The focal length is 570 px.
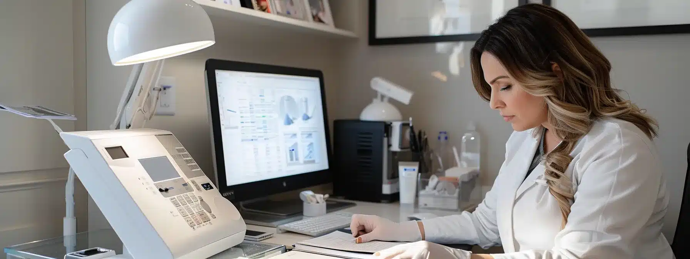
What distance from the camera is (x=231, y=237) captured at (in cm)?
130

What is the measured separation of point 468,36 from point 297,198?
911mm

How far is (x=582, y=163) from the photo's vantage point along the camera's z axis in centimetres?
120

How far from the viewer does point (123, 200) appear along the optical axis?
1112 mm

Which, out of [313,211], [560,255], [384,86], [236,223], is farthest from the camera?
[384,86]

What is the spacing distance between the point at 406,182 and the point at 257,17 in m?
0.77

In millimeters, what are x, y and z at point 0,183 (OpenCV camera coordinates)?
(-868, 135, 1427)

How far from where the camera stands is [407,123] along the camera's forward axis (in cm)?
214

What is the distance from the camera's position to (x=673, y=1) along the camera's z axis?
1.89 metres

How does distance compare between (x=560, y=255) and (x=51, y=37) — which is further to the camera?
(x=51, y=37)

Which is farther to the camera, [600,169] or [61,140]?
[61,140]

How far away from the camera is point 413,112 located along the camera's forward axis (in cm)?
235

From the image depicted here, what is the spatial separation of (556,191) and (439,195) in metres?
0.72

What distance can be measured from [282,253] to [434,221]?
44 cm

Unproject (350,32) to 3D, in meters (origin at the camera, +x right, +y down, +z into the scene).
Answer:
(0.02, -0.41, 2.38)

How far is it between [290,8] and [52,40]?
81 cm

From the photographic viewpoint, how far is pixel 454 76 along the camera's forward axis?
2.25 m

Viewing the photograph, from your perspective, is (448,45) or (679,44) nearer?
(679,44)

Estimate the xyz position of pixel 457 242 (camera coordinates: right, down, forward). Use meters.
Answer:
(0.30, 0.30, 1.52)

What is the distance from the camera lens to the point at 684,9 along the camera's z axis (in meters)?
1.87

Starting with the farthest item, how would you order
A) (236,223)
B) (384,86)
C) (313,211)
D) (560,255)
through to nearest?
(384,86) → (313,211) → (236,223) → (560,255)

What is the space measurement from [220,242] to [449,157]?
4.06ft

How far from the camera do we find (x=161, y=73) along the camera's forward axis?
62.9 inches
